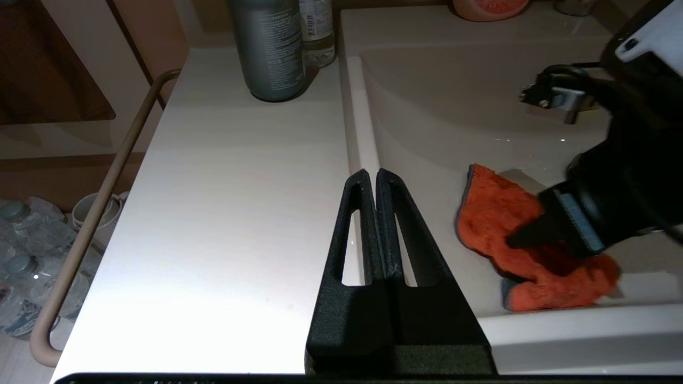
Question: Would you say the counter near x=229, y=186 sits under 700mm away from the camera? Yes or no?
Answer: yes

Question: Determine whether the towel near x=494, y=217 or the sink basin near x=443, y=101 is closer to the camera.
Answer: towel

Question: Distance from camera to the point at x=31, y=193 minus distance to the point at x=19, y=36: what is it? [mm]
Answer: 356

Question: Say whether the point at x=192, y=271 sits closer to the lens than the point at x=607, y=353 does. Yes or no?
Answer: no

